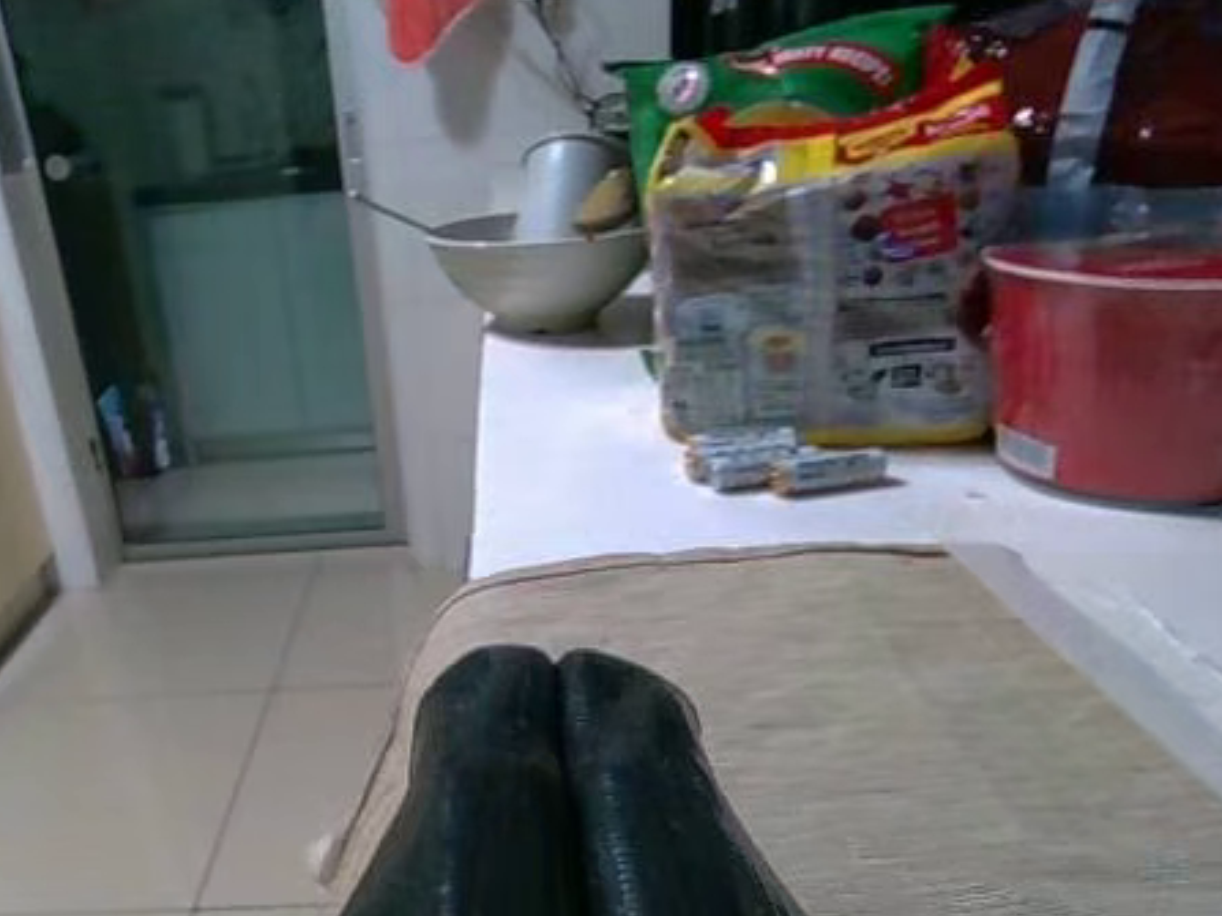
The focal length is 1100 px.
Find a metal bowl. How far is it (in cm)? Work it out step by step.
Location: (534, 285)
Endpoints: (441, 264), (628, 284)
Apparent span = sqrt((628 - 441)^2 + (284 - 264)^2) = 188 px
True span ≈ 12.4 cm
Depth = focal length * true span / apparent span = 1100 * 12.4 / 188 = 72.6 cm
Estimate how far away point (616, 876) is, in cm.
6.7
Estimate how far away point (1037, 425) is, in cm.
42.6
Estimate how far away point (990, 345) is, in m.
0.461
